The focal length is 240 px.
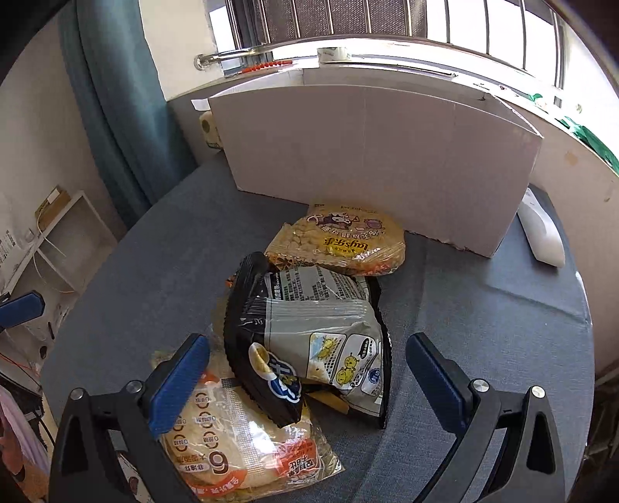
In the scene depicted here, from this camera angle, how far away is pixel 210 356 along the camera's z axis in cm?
11.0

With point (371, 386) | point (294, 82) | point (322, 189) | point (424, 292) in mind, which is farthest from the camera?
point (294, 82)

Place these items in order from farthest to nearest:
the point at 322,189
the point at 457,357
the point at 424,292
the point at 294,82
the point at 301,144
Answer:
the point at 294,82 → the point at 322,189 → the point at 301,144 → the point at 424,292 → the point at 457,357

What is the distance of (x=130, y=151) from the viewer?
44.3cm

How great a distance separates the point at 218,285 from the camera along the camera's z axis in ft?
0.606

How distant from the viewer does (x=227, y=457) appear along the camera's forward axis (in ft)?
0.237

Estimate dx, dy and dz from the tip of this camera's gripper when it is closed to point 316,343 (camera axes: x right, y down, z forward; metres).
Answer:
(0.003, -0.007, -0.039)

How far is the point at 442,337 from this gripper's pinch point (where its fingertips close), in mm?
91

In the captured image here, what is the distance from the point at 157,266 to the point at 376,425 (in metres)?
0.233

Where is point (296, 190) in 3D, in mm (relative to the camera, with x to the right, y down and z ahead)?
(-9, -76, 226)

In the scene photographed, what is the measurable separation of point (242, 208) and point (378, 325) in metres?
0.194

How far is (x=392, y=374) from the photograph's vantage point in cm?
12.7

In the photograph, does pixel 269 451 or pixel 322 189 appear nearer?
pixel 269 451

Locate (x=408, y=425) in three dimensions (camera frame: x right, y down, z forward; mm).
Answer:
(60, 91, 106)

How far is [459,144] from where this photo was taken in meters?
0.116

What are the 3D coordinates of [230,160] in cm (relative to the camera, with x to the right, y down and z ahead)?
(-8.3, -11.8, 23.7)

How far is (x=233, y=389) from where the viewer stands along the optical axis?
9.8cm

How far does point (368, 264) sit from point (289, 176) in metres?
0.130

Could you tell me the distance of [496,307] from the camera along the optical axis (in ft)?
0.456

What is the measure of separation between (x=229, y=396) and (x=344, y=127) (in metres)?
0.182

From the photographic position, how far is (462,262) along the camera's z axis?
168 millimetres

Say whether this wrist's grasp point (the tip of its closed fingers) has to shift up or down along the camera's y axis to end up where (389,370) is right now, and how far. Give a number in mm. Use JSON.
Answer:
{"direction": "down", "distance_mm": 20}

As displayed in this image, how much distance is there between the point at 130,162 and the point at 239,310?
65.4 cm

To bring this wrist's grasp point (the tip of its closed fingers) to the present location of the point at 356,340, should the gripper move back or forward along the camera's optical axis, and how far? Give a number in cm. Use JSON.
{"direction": "back", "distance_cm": 3.2}

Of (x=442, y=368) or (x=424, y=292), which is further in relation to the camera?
(x=424, y=292)

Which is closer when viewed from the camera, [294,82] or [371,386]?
[371,386]

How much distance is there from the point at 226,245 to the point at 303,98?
14.4 cm
